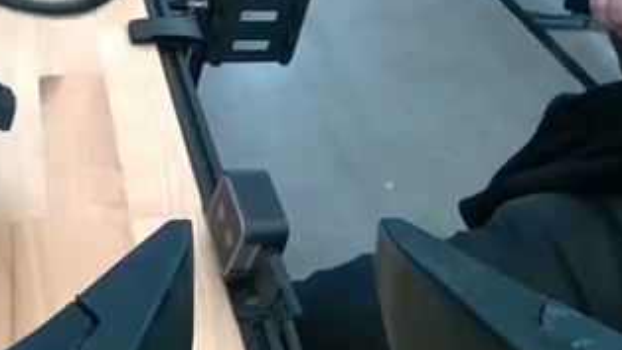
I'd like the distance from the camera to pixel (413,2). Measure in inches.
98.4in

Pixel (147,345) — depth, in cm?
6.6cm

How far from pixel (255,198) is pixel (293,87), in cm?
158.9cm

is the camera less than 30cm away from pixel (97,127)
no

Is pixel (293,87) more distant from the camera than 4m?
no

